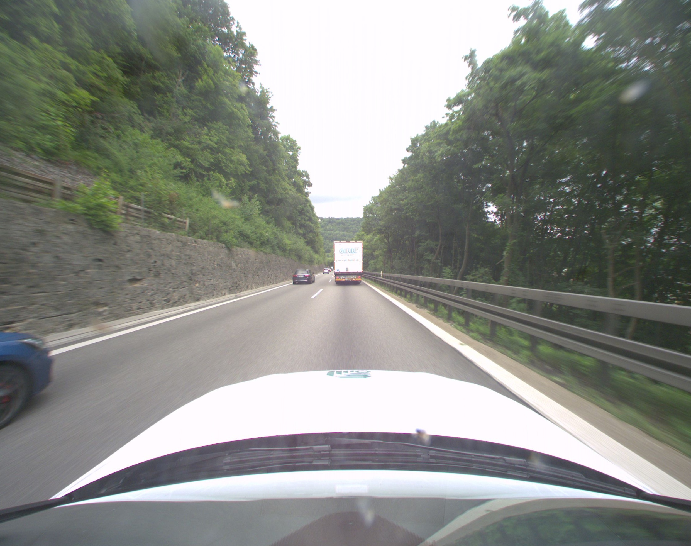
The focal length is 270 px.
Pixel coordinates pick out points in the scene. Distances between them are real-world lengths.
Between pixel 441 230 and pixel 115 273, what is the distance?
24.0 metres

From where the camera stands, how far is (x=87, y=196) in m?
8.19

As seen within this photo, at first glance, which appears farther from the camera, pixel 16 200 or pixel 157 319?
pixel 157 319

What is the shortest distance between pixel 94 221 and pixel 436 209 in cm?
2207

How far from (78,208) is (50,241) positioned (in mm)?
1239

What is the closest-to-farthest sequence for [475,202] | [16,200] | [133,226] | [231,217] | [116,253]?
[16,200], [116,253], [133,226], [475,202], [231,217]

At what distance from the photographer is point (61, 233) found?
6914 mm

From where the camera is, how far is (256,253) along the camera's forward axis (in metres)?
22.8

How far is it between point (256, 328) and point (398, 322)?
3.77 m

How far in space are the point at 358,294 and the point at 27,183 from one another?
1278 centimetres

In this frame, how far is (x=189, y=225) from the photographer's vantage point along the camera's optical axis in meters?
14.3

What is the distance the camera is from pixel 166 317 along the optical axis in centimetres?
864

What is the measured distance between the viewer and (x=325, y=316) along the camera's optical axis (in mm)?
8523

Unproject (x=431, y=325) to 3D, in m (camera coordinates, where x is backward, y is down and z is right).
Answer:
(-7.05, 1.34, 2.24)

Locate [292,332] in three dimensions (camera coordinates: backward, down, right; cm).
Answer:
(-647, 139, -125)

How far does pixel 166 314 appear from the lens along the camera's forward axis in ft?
30.4

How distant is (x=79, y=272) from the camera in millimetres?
7140

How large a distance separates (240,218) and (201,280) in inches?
431

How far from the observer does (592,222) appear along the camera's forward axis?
529 inches

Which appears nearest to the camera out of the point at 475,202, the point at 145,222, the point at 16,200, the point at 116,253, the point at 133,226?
the point at 16,200

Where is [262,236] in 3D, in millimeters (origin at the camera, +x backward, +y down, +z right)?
(-24942, -3369, -7657)

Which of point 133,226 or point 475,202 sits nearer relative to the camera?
point 133,226

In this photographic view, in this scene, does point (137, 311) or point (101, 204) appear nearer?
point (101, 204)
